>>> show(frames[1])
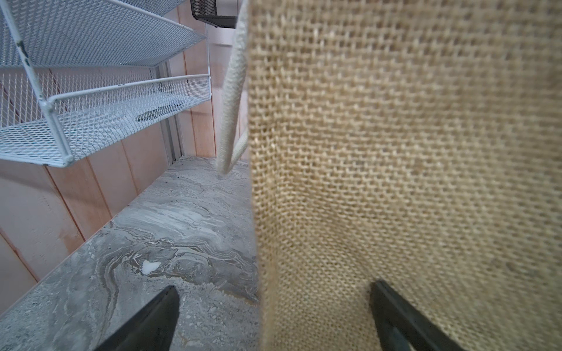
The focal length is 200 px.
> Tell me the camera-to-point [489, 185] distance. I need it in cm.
6.4
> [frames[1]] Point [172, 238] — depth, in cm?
27.1
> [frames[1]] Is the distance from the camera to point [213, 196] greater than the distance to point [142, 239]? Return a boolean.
true
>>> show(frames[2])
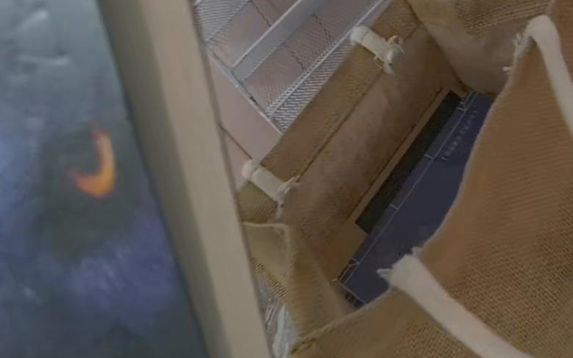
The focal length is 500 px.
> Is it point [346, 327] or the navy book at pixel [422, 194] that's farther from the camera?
navy book at pixel [422, 194]
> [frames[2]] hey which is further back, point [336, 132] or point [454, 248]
point [336, 132]
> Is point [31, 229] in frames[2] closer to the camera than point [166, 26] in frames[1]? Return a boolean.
true
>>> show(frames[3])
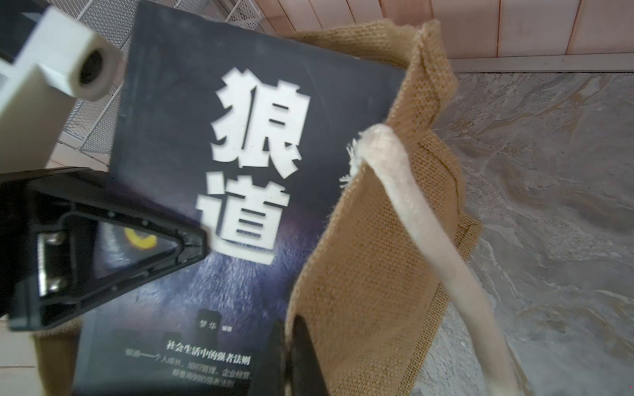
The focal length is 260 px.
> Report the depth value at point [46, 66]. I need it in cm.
9.4
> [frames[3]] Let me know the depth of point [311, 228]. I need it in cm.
12.9
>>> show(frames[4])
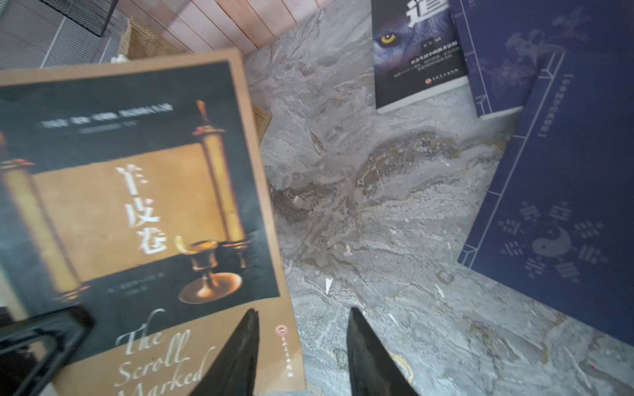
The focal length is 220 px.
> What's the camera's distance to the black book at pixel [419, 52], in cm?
28.1
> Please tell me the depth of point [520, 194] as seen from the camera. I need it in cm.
19.0
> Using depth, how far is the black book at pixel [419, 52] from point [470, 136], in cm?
12.4
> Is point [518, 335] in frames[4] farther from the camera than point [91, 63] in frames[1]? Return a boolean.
false
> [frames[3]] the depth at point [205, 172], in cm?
12.1
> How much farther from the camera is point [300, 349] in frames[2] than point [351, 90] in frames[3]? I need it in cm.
11.2
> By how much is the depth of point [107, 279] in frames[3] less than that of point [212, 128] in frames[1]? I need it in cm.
38.1
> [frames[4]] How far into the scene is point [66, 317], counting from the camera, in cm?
12.4
